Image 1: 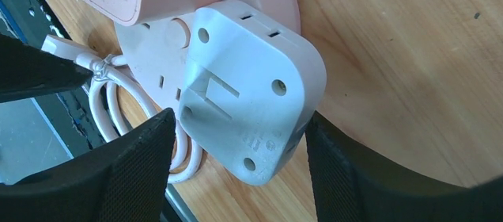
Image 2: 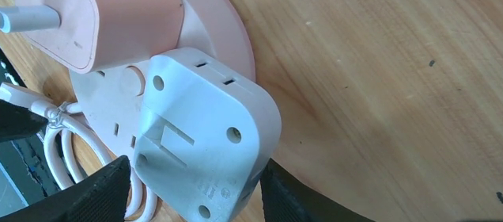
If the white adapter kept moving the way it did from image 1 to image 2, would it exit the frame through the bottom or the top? The bottom.
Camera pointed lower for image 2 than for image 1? No.
